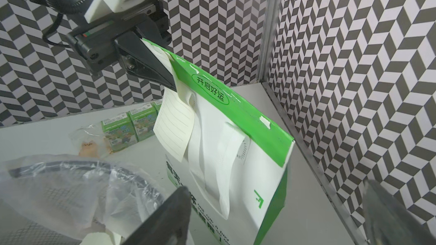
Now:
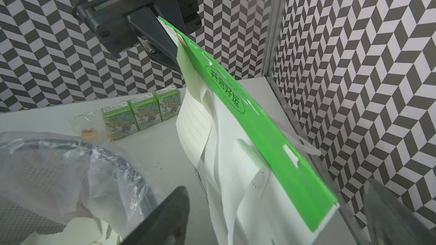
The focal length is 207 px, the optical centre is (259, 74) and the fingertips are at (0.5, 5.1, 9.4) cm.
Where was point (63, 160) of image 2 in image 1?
[82, 180]
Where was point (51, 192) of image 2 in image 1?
[68, 210]
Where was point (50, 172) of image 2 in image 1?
[67, 192]
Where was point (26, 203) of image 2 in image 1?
[45, 222]
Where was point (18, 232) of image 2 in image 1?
out of view
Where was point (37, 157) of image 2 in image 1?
[57, 178]
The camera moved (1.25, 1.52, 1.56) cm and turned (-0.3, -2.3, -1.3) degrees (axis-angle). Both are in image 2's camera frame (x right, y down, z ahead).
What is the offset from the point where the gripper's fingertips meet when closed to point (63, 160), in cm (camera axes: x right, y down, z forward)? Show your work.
Match in image 1: (82, 180)
Lens distortion: small
With the camera's turn undone = (82, 180) rotated by (0.3, 2.3, 1.3) degrees = (94, 171)
Parallax in x = 94 − 63 = 31 px
Pixels from centre = 94 − 259 = -165 px
Depth = (focal length × move right − pixels from centre × move ahead) / parallax = (207 × 1.25 − (-165) × 1.56) / 31 = (258.75 − (-257.4)) / 31 = 516.15 / 31 = 16.6 cm
Right of the camera ≈ -15.9 cm
Down from the camera ≈ 6.4 cm
From the fingertips = (right, down, depth) − fingertips = (-15.9, 6.4, 16.6) − (0.5, 5.1, 9.4) = (-16.4, 1.3, 7.2) cm
Would the fingertips close on that exact spot? no
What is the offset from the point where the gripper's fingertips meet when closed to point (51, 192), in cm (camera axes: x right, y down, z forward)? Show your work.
Match in image 1: (68, 210)
Lens distortion: small
With the camera's turn undone = (68, 210) rotated by (0.3, 2.3, 1.3) degrees = (81, 200)
Parallax in x = 81 − 51 = 30 px
Pixels from centre = 81 − 259 = -178 px
Depth = (focal length × move right − pixels from centre × move ahead) / parallax = (207 × 1.25 − (-178) × 1.56) / 30 = (258.75 − (-277.68)) / 30 = 536.43 / 30 = 17.9 cm
Right of the camera ≈ -18.1 cm
Down from the camera ≈ 9.5 cm
From the fingertips = (right, down, depth) − fingertips = (-18.1, 9.5, 17.9) − (0.5, 5.1, 9.4) = (-18.6, 4.4, 8.5) cm
Would the fingertips close on that exact spot? no
